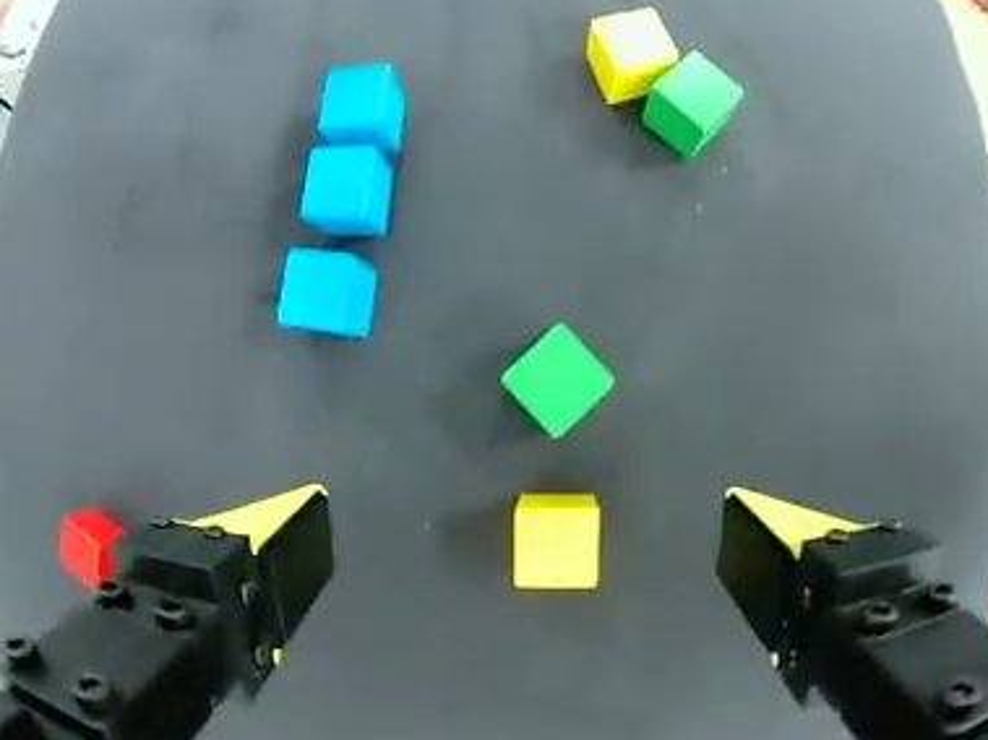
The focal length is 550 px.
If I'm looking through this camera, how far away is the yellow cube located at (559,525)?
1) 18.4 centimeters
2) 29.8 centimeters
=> 1
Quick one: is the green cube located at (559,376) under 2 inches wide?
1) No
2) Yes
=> 2
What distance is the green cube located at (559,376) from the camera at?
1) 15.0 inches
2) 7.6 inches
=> 2
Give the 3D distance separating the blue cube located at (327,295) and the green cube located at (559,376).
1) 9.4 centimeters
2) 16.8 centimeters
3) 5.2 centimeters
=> 1
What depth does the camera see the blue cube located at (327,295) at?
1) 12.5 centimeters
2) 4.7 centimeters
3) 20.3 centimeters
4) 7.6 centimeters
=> 3
